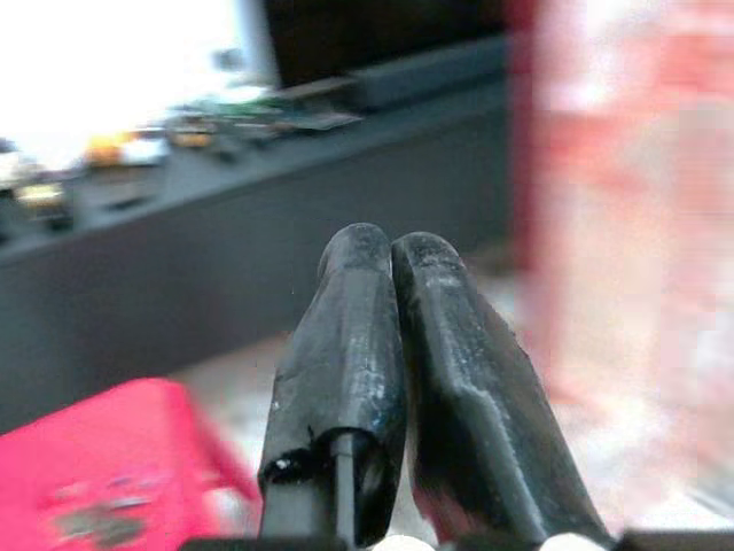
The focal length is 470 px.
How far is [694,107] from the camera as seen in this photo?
26.0 cm

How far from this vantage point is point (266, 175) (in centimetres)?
81.8

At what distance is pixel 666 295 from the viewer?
0.329m

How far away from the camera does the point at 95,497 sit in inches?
19.12

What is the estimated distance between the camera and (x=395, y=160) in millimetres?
864

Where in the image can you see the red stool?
(103, 460)

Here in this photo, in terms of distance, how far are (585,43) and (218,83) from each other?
3.375ft

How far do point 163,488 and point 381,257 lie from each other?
51.3cm

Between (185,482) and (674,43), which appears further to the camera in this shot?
(185,482)

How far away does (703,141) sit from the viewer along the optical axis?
0.277 meters

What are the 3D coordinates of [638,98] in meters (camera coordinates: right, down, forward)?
(0.142, -0.088, 0.240)

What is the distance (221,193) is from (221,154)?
0.126 meters

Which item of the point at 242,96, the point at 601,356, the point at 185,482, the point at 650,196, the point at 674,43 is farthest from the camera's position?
the point at 242,96

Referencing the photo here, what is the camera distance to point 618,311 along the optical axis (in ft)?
1.022

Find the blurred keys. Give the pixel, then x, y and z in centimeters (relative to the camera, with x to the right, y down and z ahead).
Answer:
(99,522), at (-26.6, 25.5, 46.1)

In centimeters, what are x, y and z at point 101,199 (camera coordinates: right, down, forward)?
(-47.5, -12.2, 83.2)

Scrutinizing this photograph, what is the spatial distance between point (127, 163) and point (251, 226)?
0.992 ft

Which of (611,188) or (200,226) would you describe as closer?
(611,188)

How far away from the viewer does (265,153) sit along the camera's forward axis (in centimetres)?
87.0
